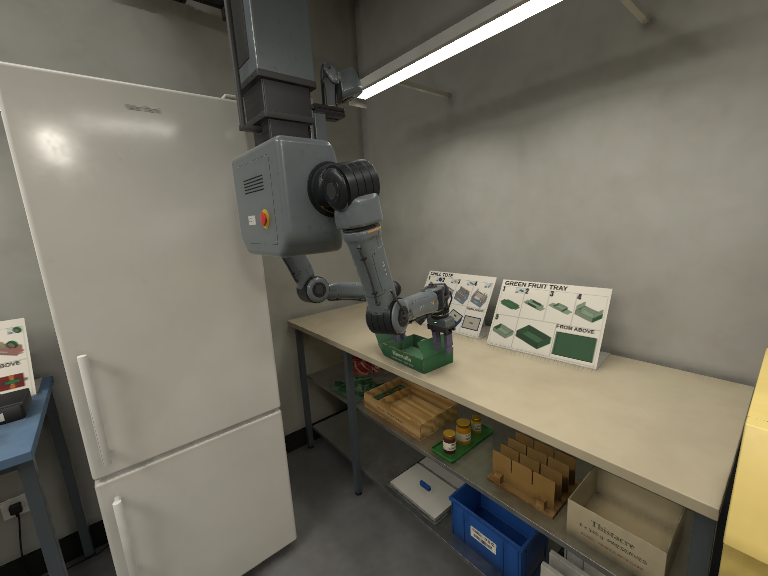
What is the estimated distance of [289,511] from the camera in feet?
4.91

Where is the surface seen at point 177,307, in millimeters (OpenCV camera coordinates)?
(-678, 64, 1133)

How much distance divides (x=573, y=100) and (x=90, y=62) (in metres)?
1.93

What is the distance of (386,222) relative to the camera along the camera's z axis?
2.24 meters

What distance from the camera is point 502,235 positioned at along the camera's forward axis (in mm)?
1624

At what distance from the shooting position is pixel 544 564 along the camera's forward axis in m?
1.14

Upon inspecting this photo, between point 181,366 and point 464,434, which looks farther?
point 464,434

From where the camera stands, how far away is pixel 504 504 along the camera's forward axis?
3.653 ft

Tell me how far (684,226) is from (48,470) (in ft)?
8.59

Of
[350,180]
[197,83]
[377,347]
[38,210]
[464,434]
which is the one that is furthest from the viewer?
[197,83]

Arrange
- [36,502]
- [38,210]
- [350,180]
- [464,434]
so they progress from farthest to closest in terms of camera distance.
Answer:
[464,434]
[36,502]
[38,210]
[350,180]

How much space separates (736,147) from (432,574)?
181.7 centimetres

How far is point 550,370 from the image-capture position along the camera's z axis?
1.23 metres

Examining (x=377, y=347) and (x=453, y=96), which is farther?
(x=453, y=96)

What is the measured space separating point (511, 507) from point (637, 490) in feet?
1.23

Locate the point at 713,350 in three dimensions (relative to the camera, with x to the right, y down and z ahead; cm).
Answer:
(106.6, 20.2, 111.6)

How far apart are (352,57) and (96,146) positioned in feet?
5.62

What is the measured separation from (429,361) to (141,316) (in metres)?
0.96

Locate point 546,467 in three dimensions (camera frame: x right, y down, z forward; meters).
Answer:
(0.523, 0.578, 1.111)

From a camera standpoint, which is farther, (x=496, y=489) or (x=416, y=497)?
(x=416, y=497)

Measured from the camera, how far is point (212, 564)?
1.31 meters

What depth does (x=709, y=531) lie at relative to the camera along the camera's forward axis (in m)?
0.69

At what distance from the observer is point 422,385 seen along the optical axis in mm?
1215
